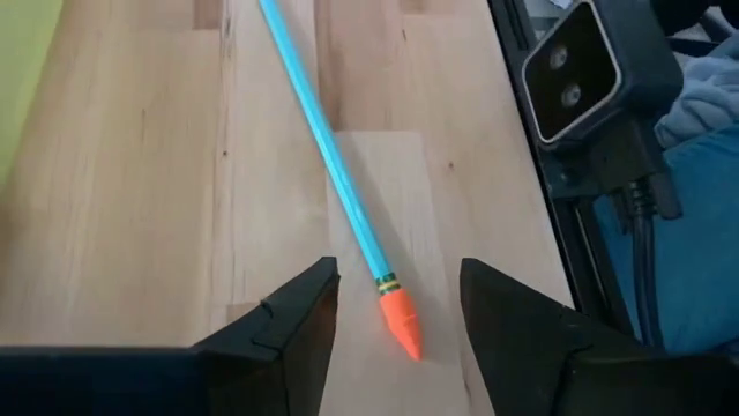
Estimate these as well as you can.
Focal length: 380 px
the teal pencil located at (329, 151) distance from lens:
0.156 m
straight-line distance the teal pencil located at (329, 151) to point (678, 212):
0.129 m
straight-line distance point (494, 118) to point (27, 149):
0.202 m
